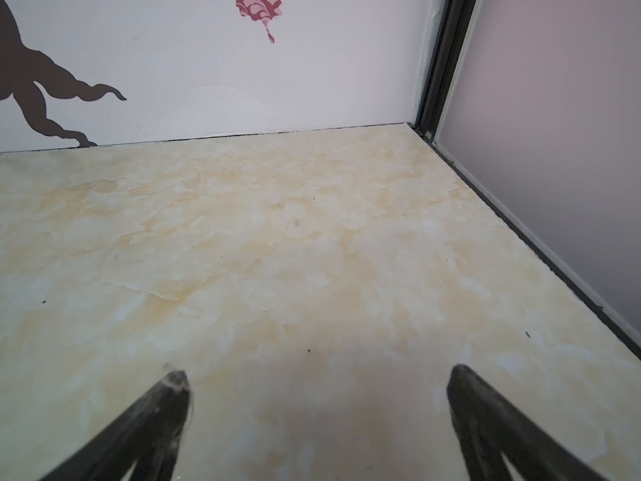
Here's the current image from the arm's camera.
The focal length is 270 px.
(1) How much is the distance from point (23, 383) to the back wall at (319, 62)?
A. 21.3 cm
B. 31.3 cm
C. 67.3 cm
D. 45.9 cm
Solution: D
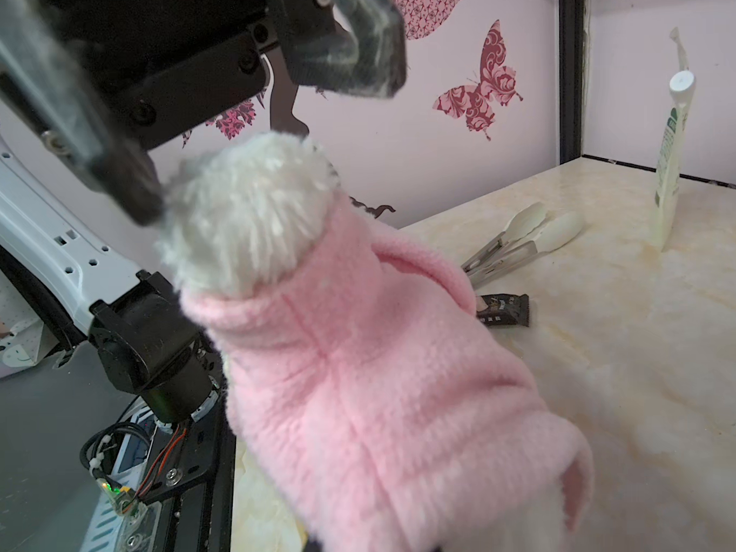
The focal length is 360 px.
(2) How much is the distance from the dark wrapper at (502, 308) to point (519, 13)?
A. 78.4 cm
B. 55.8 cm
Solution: B
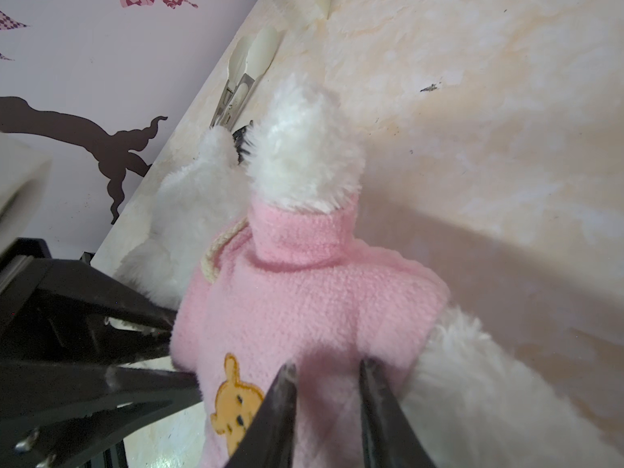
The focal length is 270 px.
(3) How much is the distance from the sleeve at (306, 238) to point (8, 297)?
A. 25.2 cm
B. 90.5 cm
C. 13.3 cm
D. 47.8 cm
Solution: C
